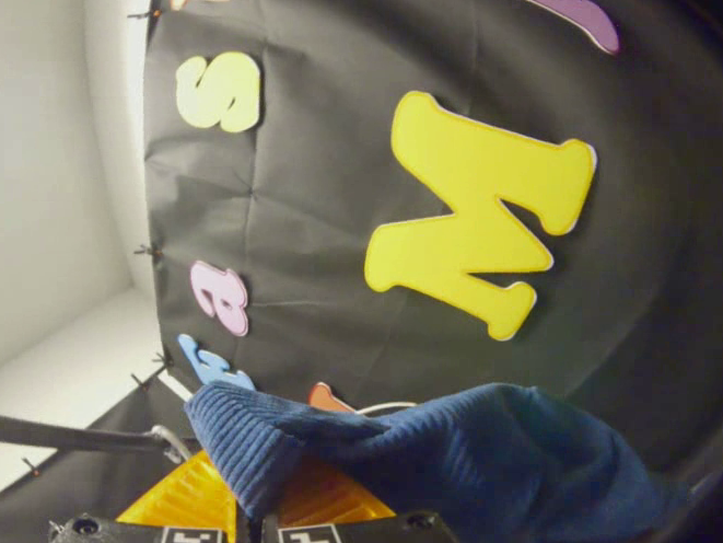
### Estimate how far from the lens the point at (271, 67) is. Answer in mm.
547

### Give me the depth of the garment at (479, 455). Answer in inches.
4.9

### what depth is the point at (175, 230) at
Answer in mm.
837

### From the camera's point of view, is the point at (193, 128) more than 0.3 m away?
yes

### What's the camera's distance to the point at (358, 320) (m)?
0.648

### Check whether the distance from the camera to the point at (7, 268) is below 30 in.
no

